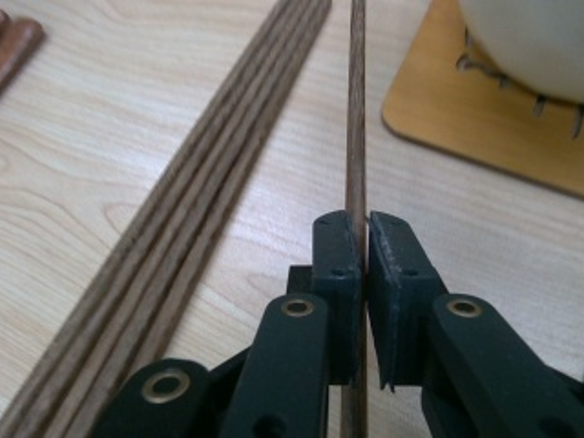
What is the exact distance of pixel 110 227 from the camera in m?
0.16

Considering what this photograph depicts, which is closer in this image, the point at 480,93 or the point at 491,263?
the point at 491,263

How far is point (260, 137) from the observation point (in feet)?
0.54

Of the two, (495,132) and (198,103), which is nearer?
(495,132)

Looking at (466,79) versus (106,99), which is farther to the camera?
(106,99)

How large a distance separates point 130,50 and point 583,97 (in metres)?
0.20

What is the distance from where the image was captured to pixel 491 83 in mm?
156

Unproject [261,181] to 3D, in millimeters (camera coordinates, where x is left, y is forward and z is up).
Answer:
(12, 159, 15)

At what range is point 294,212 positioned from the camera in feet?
0.50

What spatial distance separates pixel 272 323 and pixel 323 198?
92 millimetres

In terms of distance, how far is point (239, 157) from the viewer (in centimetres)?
16.2

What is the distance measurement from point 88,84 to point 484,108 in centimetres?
17.8

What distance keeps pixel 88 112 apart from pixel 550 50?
0.18 metres

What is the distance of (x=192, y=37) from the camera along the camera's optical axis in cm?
19.5

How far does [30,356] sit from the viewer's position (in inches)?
5.80

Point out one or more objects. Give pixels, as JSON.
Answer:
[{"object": "single dark wooden chopstick", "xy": [356, 110]}]

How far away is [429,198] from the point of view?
14.5 cm

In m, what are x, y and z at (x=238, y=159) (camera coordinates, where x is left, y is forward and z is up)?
(0.021, 0.162, 0.024)
